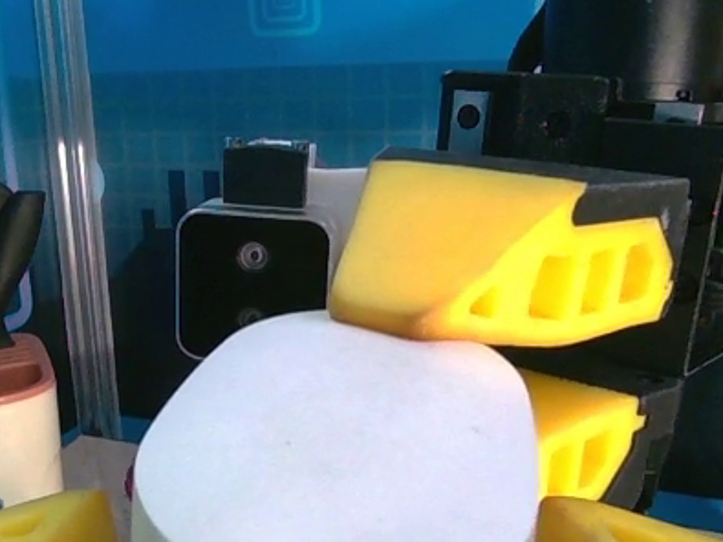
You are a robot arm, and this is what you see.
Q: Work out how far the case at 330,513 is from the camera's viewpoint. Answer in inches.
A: 2.7 inches
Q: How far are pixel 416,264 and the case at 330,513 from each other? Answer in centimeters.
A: 3.9 centimeters
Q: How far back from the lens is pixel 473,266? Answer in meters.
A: 0.096 meters
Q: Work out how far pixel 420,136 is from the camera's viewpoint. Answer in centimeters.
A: 70.2 centimeters
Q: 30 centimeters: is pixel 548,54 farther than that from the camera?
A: No
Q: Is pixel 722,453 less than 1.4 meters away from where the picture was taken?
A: Yes
